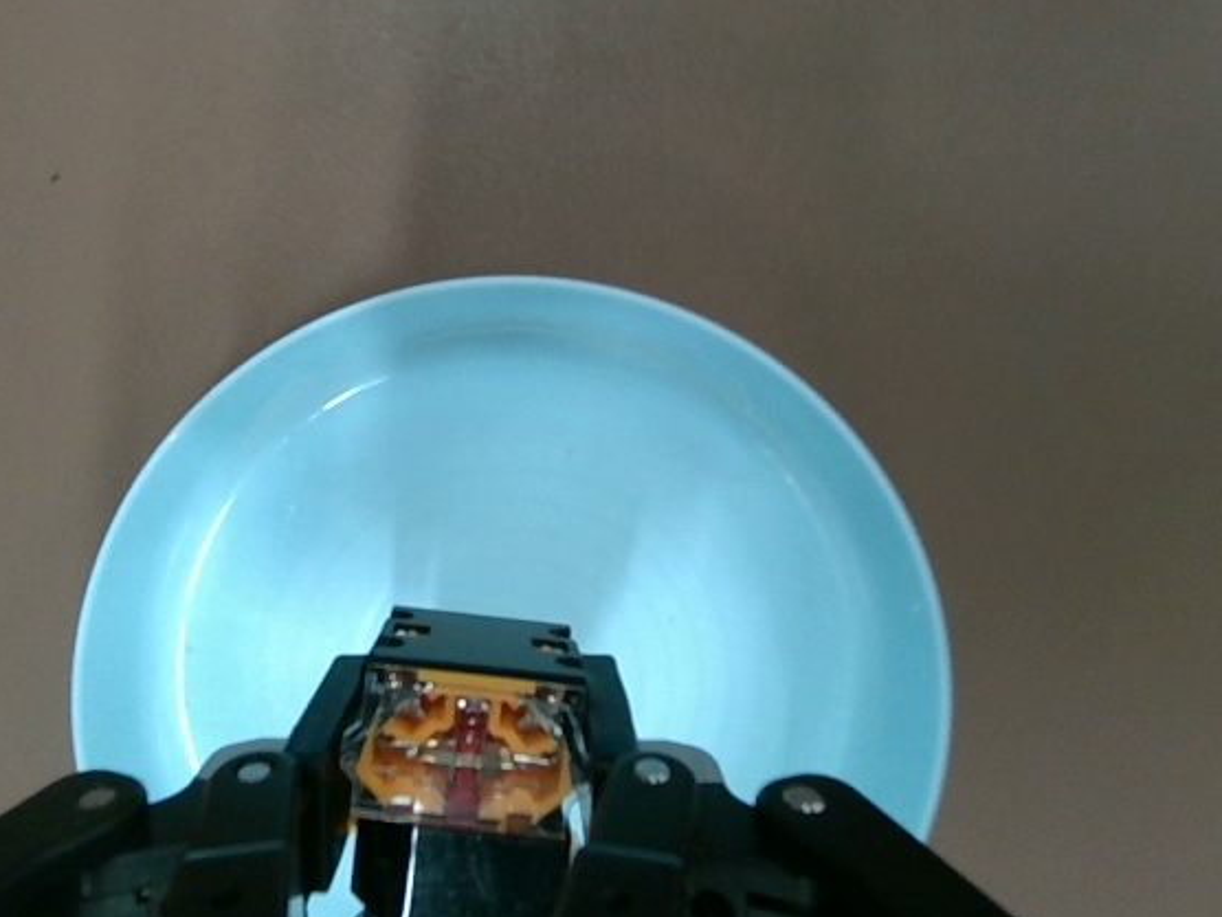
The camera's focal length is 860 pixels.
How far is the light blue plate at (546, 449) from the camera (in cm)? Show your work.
Physical size ≈ 17.2 cm
Edges: (112, 525), (929, 567)
Size in pixels = √((929 - 112)² + (567 - 525)²) = 818 px
Depth = focal length × physical size / size in pixels = 860 × 17.2 / 818 = 18.1 cm
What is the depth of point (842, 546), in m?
0.187
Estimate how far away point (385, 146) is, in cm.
18.8
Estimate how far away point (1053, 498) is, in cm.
19.6
